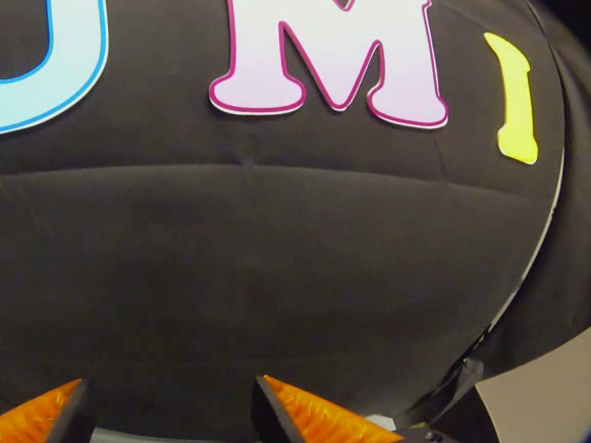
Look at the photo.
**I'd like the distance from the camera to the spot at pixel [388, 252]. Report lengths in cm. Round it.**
About 51 cm.

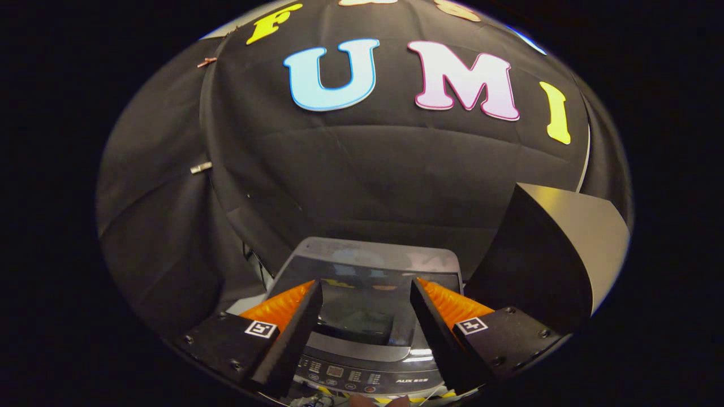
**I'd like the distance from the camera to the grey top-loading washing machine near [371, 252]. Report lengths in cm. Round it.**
About 34 cm.

